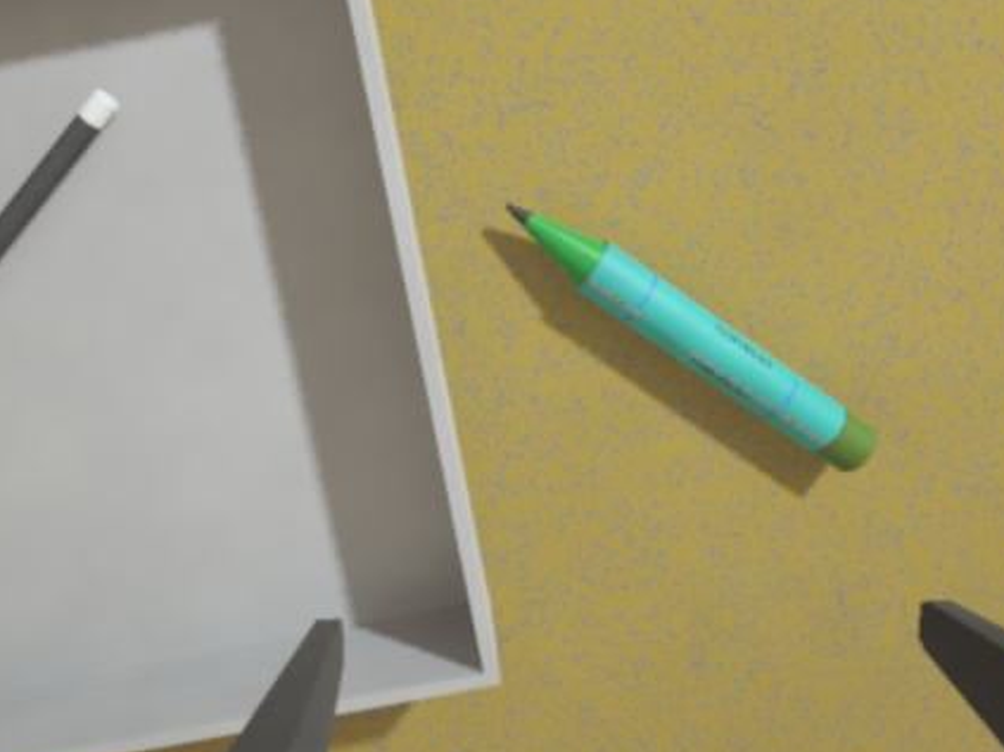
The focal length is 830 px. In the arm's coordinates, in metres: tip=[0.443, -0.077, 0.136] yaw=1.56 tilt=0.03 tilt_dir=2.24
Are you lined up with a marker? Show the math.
Marker: at (706, 345)
Where the gripper would land: (521, 391)
Error right in the picture: about 0.057 m
Error up in the picture: about 0.017 m
Picture right, in the arm's axes = (cos(yaw), sin(yaw)) = (cos(1.56), sin(1.56)) = (0.011, 1.000)
Picture up, in the arm's axes = (-sin(yaw), cos(yaw)) = (-1.000, 0.011)
Move = error right * picture right + error up * picture up = 0.057 * (0.011, 1.000) + 0.017 * (-1.000, 0.011) = (-0.016, 0.057) m
New position = tip + move = (0.443, -0.077) + (-0.016, 0.057) = (0.427, -0.020) m
Distance to move = sqrt((-0.016)^2 + 0.057^2) = 0.059 m
Lined up (within 0.02 m)? 0.059 >= 0.02, so no
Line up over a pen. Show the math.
Pen: at (17, 212)
Where the gripper would land: (521, 391)
Error right in the picture: about -0.159 m
Error up in the picture: about 0.067 m
Picture right, in the arm's axes = (cos(yaw), sin(yaw)) = (cos(1.56), sin(1.56)) = (0.011, 1.000)
Picture up, in the arm's axes = (-sin(yaw), cos(yaw)) = (-1.000, 0.011)
Move = error right * picture right + error up * picture up = -0.159 * (0.011, 1.000) + 0.067 * (-1.000, 0.011) = (-0.069, -0.158) m
New position = tip + move = (0.443, -0.077) + (-0.069, -0.158) = (0.374, -0.235) m
Distance to move = sqrt((-0.069)^2 + (-0.158)^2) = 0.172 m
Lined up before the move (within 0.02 m)? 0.172 >= 0.02, so no
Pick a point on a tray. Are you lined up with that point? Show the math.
Tray: at (124, 338)
Where the gripper would land: (521, 391)
Error right in the picture: about -0.132 m
Error up in the picture: about 0.025 m
Picture right, in the arm's axes = (cos(yaw), sin(yaw)) = (cos(1.56), sin(1.56)) = (0.011, 1.000)
Picture up, in the arm's axes = (-sin(yaw), cos(yaw)) = (-1.000, 0.011)
Move = error right * picture right + error up * picture up = -0.132 * (0.011, 1.000) + 0.025 * (-1.000, 0.011) = (-0.026, -0.132) m
New position = tip + move = (0.443, -0.077) + (-0.026, -0.132) = (0.417, -0.209) m
Distance to move = sqrt((-0.026)^2 + (-0.132)^2) = 0.135 m
Lined up (within 0.02 m)? 0.135 >= 0.02, so no
